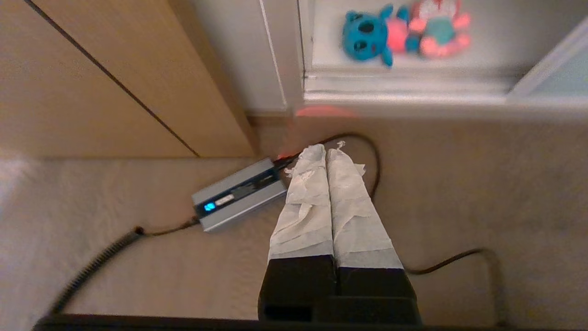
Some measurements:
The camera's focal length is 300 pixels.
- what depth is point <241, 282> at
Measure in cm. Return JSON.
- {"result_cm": 72.4}
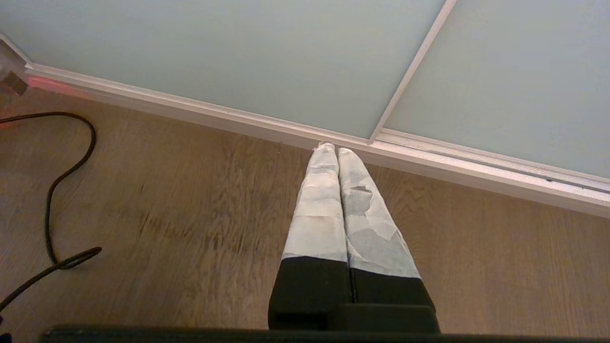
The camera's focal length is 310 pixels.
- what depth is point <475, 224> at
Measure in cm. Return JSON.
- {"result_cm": 78.0}
